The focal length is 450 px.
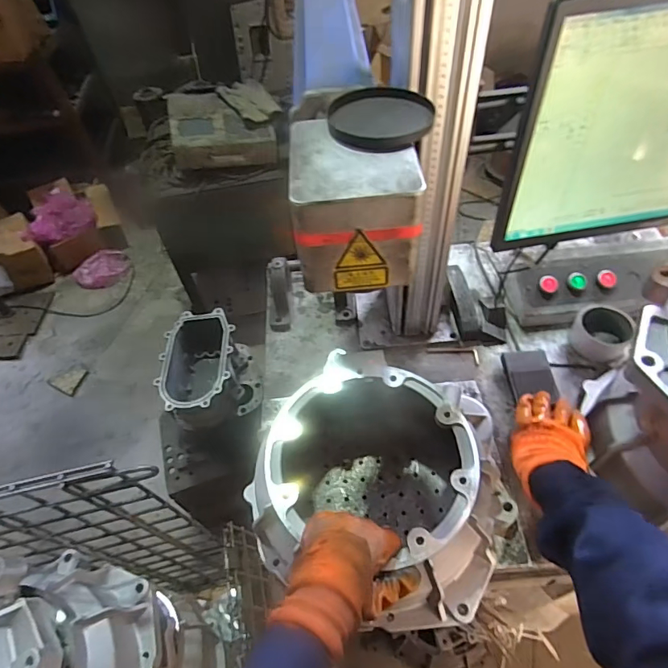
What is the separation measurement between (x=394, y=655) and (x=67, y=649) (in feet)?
2.981

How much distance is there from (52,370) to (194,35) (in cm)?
172.5

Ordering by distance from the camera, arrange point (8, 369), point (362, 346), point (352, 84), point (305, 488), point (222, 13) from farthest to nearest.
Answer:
point (222, 13) > point (8, 369) > point (362, 346) > point (305, 488) > point (352, 84)

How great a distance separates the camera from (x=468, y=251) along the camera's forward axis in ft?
2.987

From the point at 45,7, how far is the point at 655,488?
2.861 metres

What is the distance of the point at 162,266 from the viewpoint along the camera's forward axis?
208.9 centimetres

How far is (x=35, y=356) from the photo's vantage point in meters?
1.824

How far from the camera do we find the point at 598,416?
60.9 cm

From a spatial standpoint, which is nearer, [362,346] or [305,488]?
[305,488]

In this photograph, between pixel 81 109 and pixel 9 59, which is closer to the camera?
pixel 9 59

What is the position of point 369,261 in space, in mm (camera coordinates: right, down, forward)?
(29, -59, 367)

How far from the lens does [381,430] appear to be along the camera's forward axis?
2.211ft

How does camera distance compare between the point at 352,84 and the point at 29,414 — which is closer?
the point at 352,84

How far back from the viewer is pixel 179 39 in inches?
88.25

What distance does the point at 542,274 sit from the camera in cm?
78.0

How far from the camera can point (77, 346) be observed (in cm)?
184.6

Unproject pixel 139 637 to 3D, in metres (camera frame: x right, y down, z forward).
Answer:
(-0.261, 0.407, 0.603)

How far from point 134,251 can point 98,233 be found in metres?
0.176

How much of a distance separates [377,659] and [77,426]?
48.34 inches

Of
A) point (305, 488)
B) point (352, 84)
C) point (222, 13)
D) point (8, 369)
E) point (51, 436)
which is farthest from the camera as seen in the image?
point (222, 13)

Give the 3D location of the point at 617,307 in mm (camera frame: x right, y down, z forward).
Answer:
(490, -47, 776)

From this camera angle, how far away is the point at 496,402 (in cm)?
70.5

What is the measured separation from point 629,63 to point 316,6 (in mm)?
414
